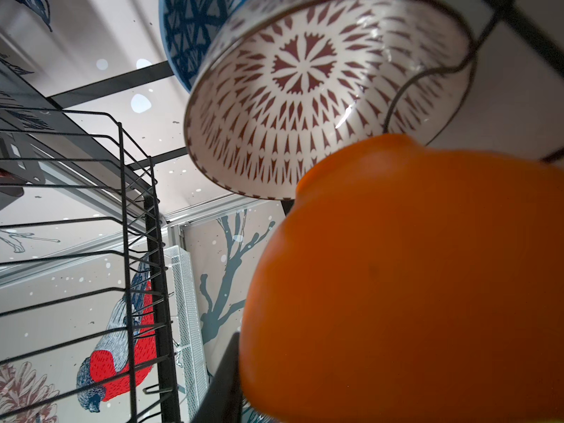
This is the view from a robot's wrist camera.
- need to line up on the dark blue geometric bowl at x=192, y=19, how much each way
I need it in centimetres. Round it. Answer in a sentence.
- It needs 3 cm left and 11 cm up.
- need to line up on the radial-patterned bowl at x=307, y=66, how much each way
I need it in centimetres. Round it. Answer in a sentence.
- It needs 2 cm right and 9 cm up.
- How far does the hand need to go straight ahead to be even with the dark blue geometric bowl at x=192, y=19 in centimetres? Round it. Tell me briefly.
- Close to 8 cm.
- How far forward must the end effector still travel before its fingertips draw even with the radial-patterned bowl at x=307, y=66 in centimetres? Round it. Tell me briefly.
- Roughly 8 cm ahead of the tips.
